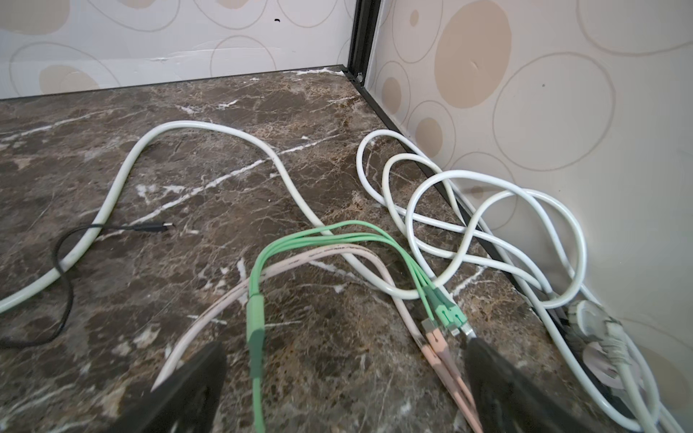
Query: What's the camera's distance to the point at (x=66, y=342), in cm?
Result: ~16.5 cm.
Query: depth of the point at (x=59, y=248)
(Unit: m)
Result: ~0.197 m.
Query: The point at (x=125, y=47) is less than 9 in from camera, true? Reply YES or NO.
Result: NO.
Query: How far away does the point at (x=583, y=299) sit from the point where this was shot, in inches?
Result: ~9.6 in.
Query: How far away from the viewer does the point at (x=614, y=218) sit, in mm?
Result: ~218 mm.
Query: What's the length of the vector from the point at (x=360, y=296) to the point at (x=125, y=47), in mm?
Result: ~427 mm.
